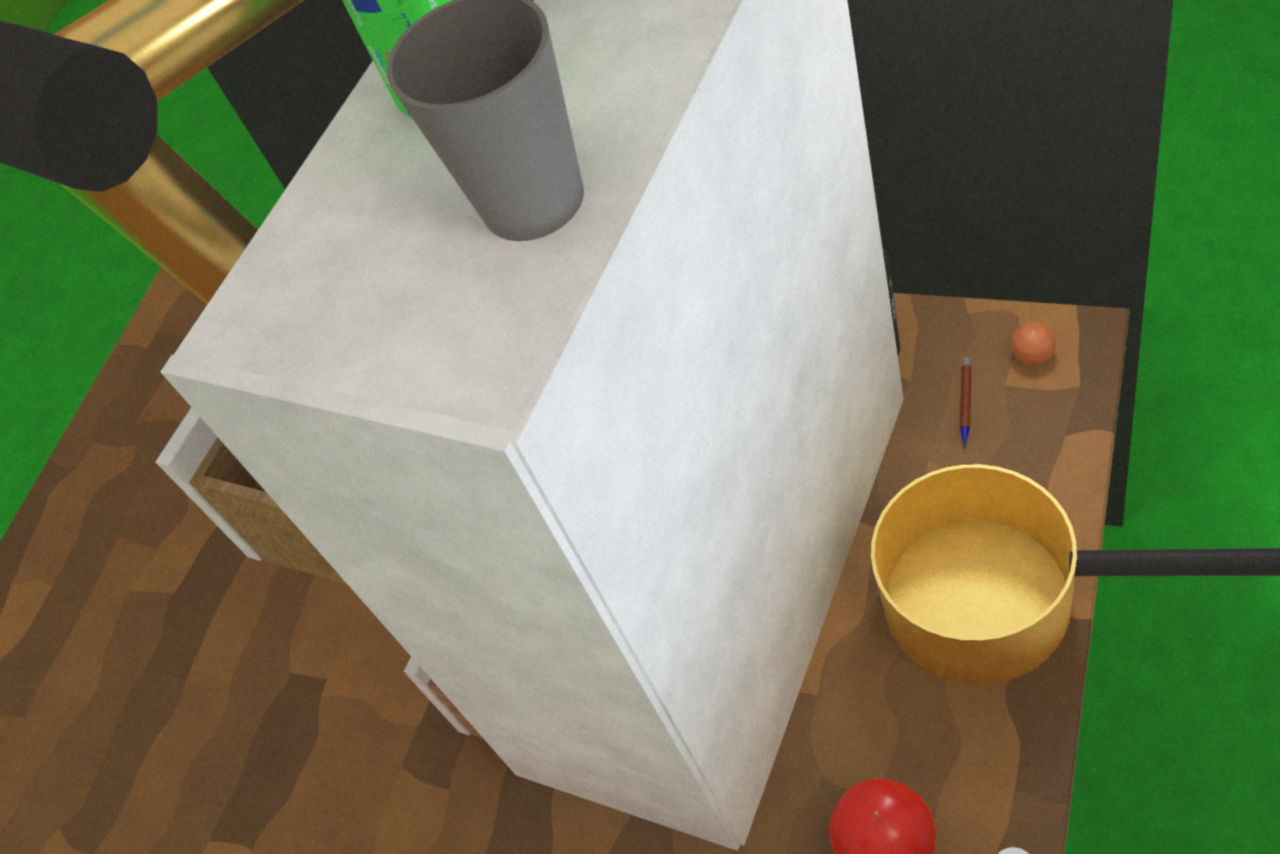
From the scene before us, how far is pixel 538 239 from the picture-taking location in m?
0.72

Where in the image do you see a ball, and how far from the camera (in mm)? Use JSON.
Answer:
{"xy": [1033, 343], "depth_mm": 1318}

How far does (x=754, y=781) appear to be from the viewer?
1.14m

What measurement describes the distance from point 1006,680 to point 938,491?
0.18 m

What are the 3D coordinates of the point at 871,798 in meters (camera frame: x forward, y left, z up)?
(1.068, -0.183, -0.294)

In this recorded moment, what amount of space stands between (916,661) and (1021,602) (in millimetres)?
109

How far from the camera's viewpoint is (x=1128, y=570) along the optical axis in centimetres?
110.2

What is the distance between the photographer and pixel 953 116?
1.52m

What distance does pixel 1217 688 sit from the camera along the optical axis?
1.96 meters

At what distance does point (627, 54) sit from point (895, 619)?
0.58 m

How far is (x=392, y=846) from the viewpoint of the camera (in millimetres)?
1224

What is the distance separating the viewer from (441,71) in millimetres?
698

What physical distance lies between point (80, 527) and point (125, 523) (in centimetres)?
5.8

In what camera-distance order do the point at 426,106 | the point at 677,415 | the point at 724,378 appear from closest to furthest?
the point at 426,106, the point at 677,415, the point at 724,378

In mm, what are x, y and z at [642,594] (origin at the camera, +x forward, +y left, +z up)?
(833, -2, -103)

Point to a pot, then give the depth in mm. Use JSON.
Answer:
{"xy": [1002, 571], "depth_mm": 1229}

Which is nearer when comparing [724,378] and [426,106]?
[426,106]

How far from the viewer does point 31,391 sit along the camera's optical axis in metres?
2.92

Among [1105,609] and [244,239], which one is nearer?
[244,239]
